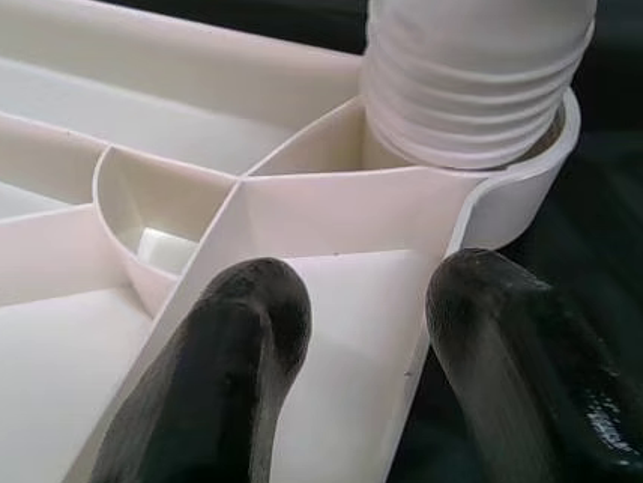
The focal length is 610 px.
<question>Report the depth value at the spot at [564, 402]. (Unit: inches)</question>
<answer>2.5 inches</answer>
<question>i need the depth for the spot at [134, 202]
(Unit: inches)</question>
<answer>6.3 inches</answer>
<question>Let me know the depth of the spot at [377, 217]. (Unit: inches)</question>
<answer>6.4 inches</answer>
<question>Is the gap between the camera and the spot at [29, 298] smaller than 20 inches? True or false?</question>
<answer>True</answer>
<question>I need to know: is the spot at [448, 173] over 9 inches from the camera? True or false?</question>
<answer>False</answer>
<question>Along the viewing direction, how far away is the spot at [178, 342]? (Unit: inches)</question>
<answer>2.8 inches</answer>
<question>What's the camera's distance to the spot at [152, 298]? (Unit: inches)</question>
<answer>5.9 inches</answer>
